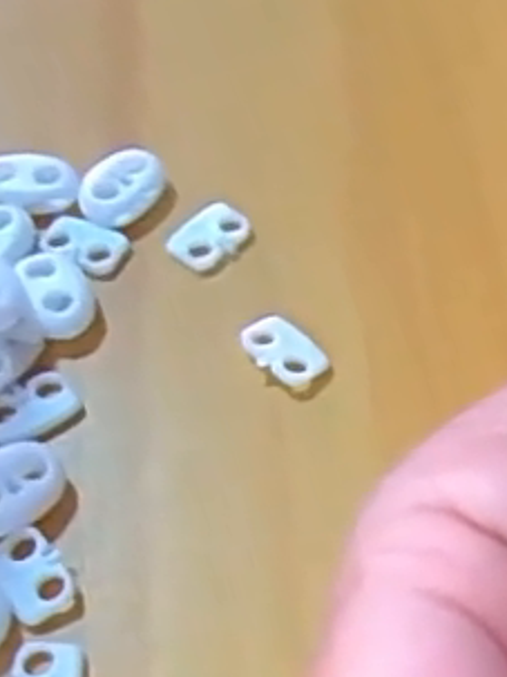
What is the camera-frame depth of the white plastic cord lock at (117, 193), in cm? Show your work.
Edge pixels: (78, 189), (166, 189)
Physical size across the line of sight ≈ 2.0 cm
Apparent size = 166 - 78 = 88 px
Focal length ≈ 1250 px
Depth = focal length · physical size / apparent size = 1250 · 2.0 / 88 = 28.4 cm
